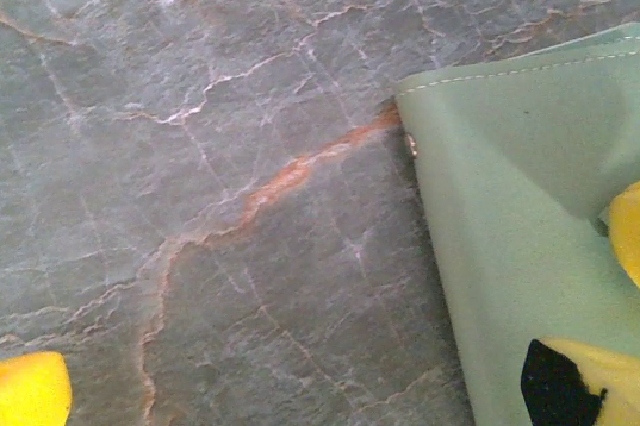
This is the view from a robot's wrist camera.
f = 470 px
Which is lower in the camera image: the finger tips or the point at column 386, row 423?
the point at column 386, row 423

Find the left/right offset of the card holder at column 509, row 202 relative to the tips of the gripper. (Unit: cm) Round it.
right by 5 cm

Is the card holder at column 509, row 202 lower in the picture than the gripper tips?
no

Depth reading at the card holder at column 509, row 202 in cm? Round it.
approximately 11 cm

